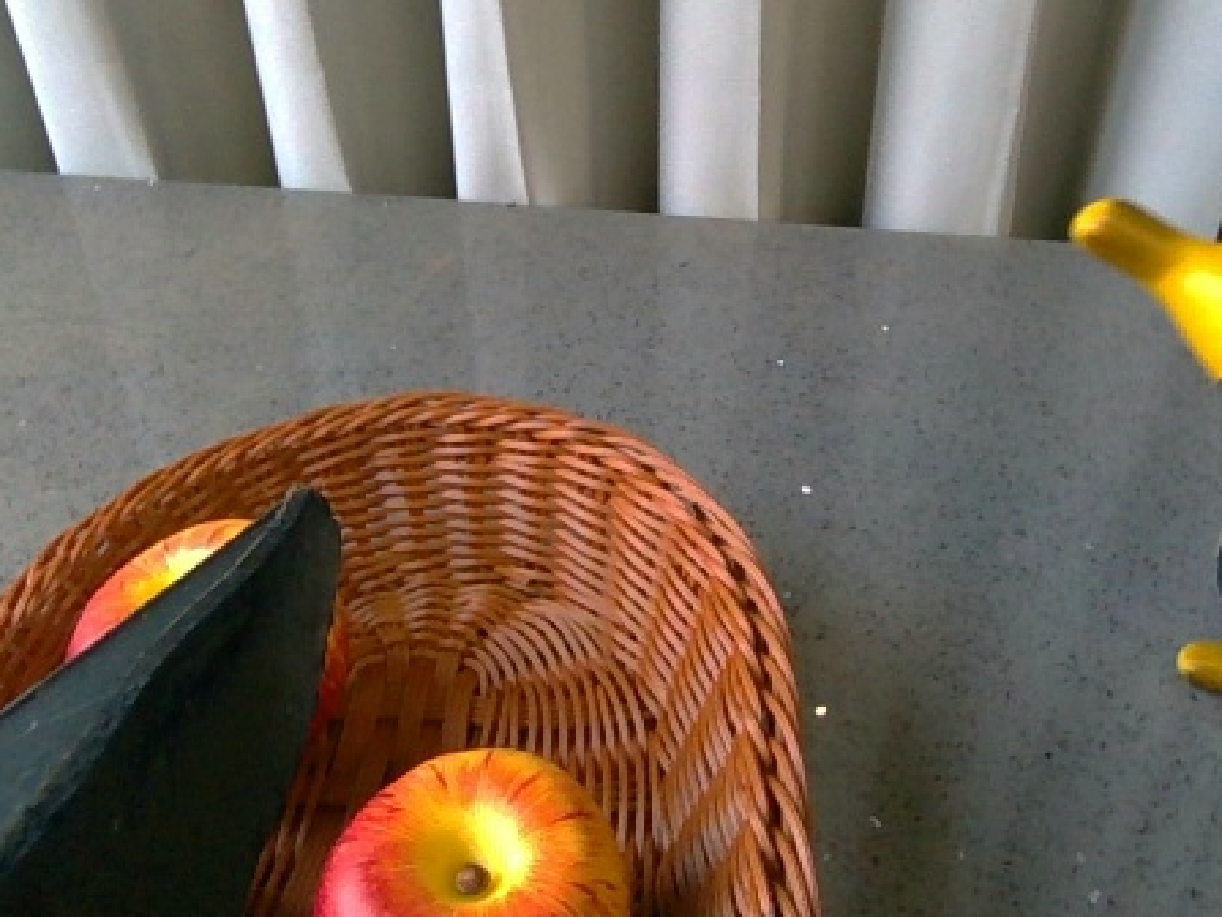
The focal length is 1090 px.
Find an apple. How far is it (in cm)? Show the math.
Position in the image: (486, 841)
Endpoints: (336, 843), (615, 843)
Apparent size = 615 - 336 = 279 px
Real size ≈ 6.3 cm
Depth = focal length × real size / apparent size = 1090 × 6.3 / 279 = 24.6 cm
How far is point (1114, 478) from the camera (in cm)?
47.7
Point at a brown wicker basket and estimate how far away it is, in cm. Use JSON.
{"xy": [552, 599], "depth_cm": 39.3}
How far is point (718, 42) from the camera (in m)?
0.61
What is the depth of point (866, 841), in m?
0.33
